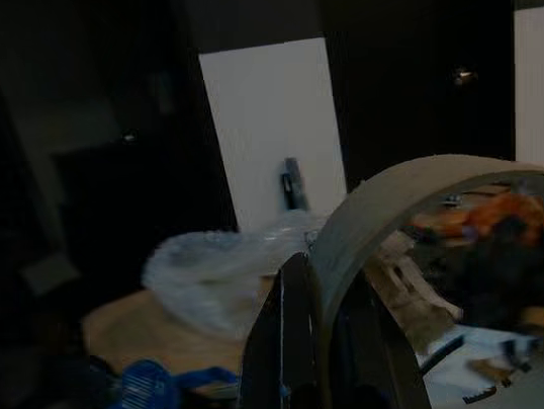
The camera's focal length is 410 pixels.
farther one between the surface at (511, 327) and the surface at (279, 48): surface at (279, 48)
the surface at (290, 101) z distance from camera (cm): 100.3
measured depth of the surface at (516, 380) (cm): 12.5
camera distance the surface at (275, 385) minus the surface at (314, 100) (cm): -97.2
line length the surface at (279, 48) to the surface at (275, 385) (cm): 98.3
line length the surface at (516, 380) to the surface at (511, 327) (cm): 21.0
